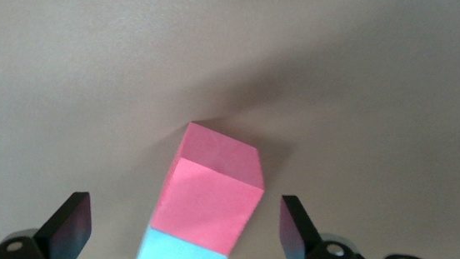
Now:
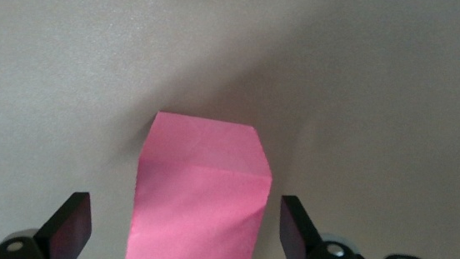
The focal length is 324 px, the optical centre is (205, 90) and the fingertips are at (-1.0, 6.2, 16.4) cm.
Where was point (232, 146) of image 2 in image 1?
[240, 160]
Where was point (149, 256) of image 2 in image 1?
[169, 223]
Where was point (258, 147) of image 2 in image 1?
[257, 165]
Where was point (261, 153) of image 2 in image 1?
[259, 170]
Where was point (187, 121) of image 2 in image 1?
[211, 134]
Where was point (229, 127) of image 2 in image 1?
[239, 145]
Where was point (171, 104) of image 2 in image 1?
[201, 115]
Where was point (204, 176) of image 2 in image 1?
[218, 179]
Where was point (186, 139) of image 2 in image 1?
[209, 149]
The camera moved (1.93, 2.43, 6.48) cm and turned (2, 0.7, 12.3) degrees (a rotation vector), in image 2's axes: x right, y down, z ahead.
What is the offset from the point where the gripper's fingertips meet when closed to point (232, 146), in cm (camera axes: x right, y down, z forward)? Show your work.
Match in image 1: (240, 160)
Lens distortion: small
Corrected for the turn = (240, 160) rotated by (-2, -0.7, -12.3) degrees = (252, 163)
Disparity in x = 252 − 232 = 20 px
Pixels from centre = 252 − 205 = 47 px
Depth = (focal length × move right − pixels from centre × move ahead) ÷ disparity = (324 × 1.93 − 47 × 6.48) ÷ 20 = (625.32 − 304.56) ÷ 20 = 320.76 ÷ 20 = 16.0 cm
Right of the camera = (x − centre x) × depth ÷ focal length = (232 − 205) × 16.0 ÷ 324 = 1.3 cm
Down from the camera = (y − centre y) × depth ÷ focal length = (146 − 90) × 16.0 ÷ 324 = 2.8 cm
From the fingertips = (right, down, depth) − fingertips = (1.3, 2.8, 16.0) − (-1.0, 6.2, 16.4) = (2.3, -3.4, -0.4) cm
Would the fingertips close on that exact spot? no
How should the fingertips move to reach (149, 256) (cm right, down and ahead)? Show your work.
Match in image 1: (169, 223)
Lens distortion: small
Corrected for the turn = (169, 223) rotated by (-2, -0.7, -12.3) degrees = (195, 242)
Disparity in x = 195 − 149 = 46 px
Pixels from centre = 195 − 205 = -10 px
Depth = (focal length × move right − pixels from centre × move ahead) ÷ disparity = (324 × 1.93 − (-10) × 6.48) ÷ 46 = (625.32 − (-64.8)) ÷ 46 = 690.12 ÷ 46 = 15.0 cm
Right of the camera = (x − centre x) × depth ÷ focal length = (149 − 205) × 15.0 ÷ 324 = -2.6 cm
Down from the camera = (y − centre y) × depth ÷ focal length = (256 − 90) × 15.0 ÷ 324 = 7.7 cm
From the fingertips = (right, down, depth) − fingertips = (-2.6, 7.7, 15.0) − (-1.0, 6.2, 16.4) = (-1.6, 1.5, -1.4) cm
Would the fingertips close on that exact spot? maybe
